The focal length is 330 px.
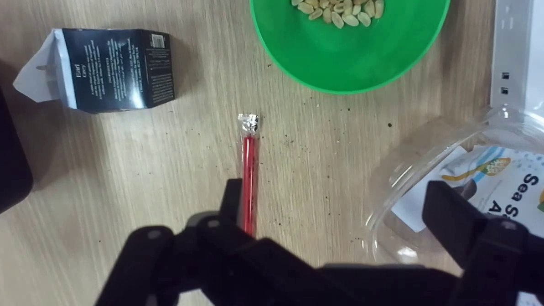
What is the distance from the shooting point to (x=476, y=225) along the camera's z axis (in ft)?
0.41

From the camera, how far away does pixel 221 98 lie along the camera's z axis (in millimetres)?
356

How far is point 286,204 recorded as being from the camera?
0.39 meters

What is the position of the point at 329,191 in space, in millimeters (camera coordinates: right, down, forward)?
(66, 44, 382)

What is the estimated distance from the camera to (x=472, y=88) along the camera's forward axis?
34.5 cm

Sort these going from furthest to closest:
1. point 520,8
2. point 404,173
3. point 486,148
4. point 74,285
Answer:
point 74,285 > point 404,173 > point 486,148 > point 520,8

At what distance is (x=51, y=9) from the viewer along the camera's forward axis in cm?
33.9

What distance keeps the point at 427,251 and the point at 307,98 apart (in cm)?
22.9

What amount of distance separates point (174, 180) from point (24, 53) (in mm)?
203

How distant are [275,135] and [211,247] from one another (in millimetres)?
266

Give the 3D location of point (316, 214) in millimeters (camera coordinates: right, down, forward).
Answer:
(52, 71, 391)

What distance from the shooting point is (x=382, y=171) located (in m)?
0.37

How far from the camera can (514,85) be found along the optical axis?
30.3cm

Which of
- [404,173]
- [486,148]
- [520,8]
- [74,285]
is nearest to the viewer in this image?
[520,8]

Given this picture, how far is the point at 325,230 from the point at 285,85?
0.575ft

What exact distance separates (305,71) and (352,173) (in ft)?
0.46

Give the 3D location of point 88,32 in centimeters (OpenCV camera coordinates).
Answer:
(-15.1, -9.9, 27.6)

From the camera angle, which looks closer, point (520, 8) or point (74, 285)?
point (520, 8)

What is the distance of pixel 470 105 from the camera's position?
350 millimetres

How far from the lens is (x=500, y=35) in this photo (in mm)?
317

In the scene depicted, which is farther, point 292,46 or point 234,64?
point 234,64

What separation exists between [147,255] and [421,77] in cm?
32.9

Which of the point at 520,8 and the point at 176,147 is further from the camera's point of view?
the point at 176,147
